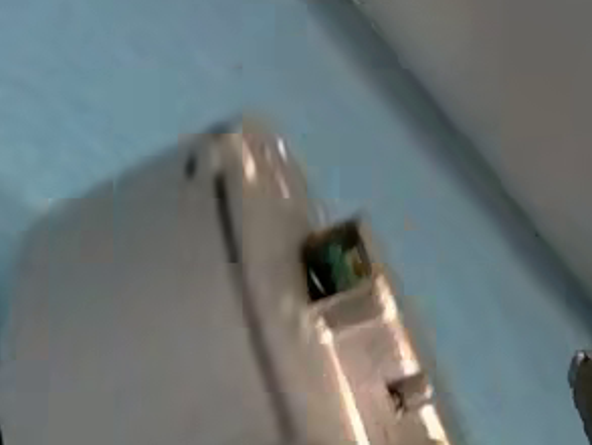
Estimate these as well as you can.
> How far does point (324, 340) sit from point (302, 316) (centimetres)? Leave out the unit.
0.3
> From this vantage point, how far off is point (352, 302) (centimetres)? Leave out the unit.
7.7
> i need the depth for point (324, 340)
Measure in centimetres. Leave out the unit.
7.2
